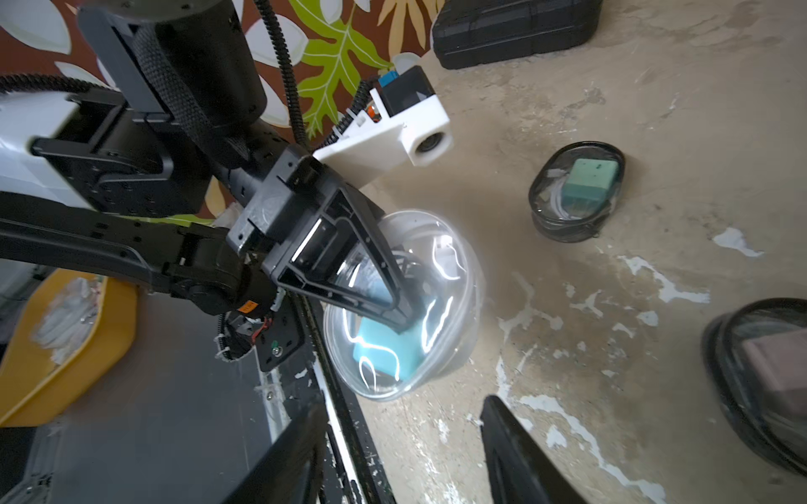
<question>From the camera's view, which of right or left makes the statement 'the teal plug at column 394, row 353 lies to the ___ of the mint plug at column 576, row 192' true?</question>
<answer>Left.</answer>
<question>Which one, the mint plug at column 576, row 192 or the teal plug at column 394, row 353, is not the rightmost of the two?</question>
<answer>The teal plug.</answer>
